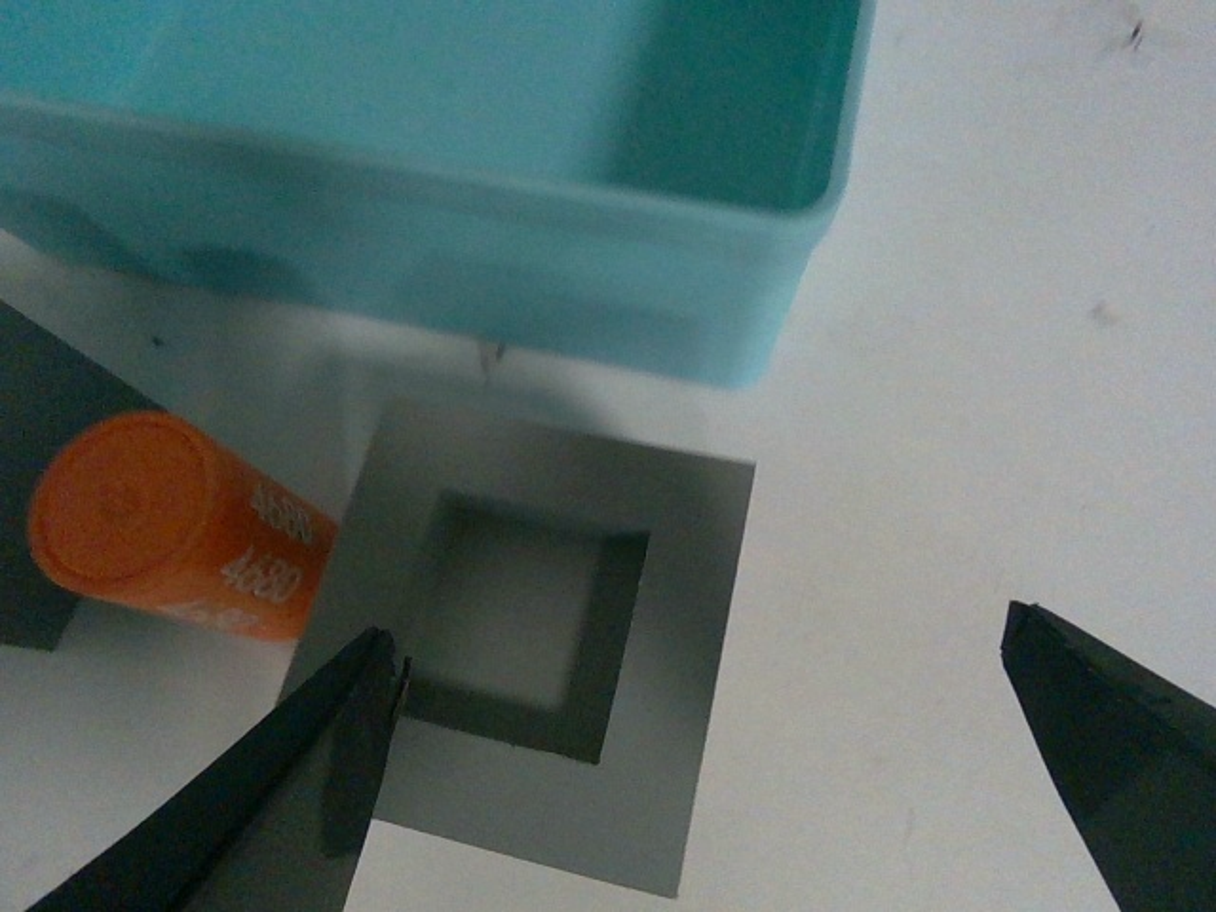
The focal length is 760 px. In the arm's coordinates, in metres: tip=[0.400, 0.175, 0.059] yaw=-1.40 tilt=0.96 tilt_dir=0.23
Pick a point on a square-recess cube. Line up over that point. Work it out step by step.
Square-recess cube: at (675, 570)
Spot straight below the gripper: (669, 691)
Gap right in the image ≈ 0.002 m
Gap up in the image ≈ 0.024 m
Image right, in the arm's axes = (cos(yaw), sin(yaw)) = (cos(-1.40), sin(-1.40)) = (0.170, -0.985)
Image up, in the arm's axes = (-sin(yaw), cos(yaw)) = (0.985, 0.170)
Move = gap right × image right + gap up × image up = 0.002 × (0.170, -0.985) + 0.024 × (0.985, 0.170) = (0.024, 0.002) m
New position = tip + move = (0.400, 0.175) + (0.024, 0.002) = (0.424, 0.177) m
Distance to move = √(0.024² + 0.002²) = 0.024 m
Lined up to begin with (within 0.02 m)? 0.024 ≥ 0.02, so no
